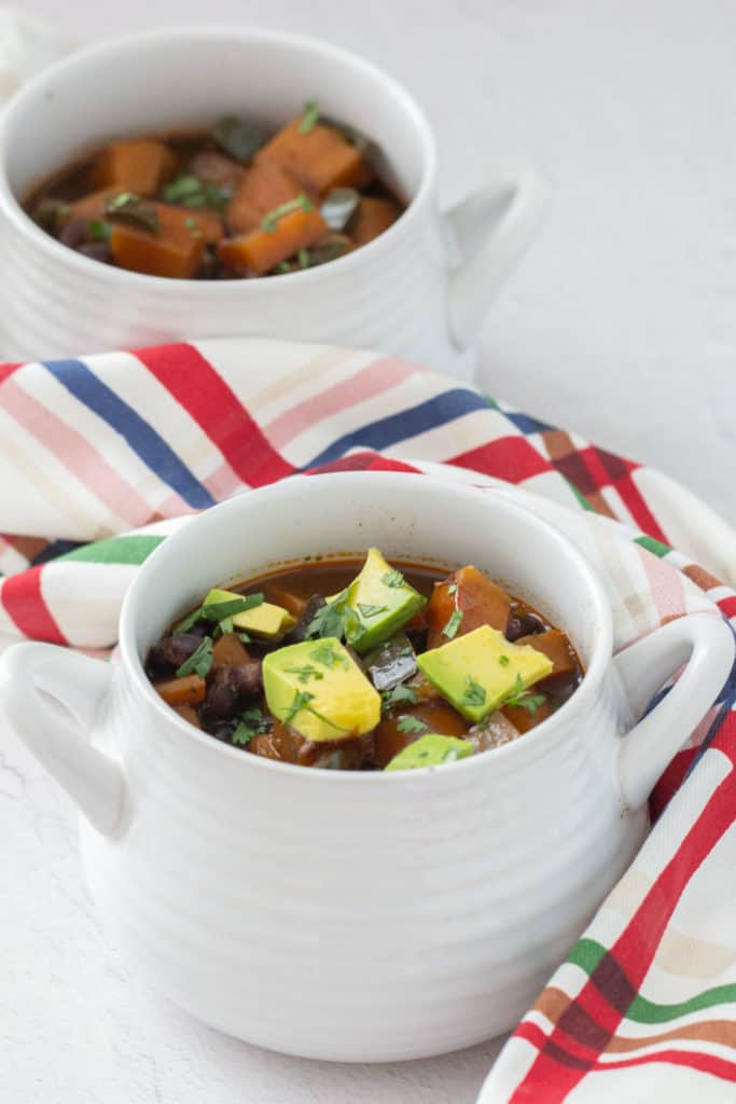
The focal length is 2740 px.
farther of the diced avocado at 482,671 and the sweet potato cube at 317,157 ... the sweet potato cube
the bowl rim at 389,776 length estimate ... 0.10 meters
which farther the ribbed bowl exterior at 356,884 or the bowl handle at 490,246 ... the bowl handle
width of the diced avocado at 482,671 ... 0.02 meters
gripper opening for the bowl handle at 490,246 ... 0.02 meters
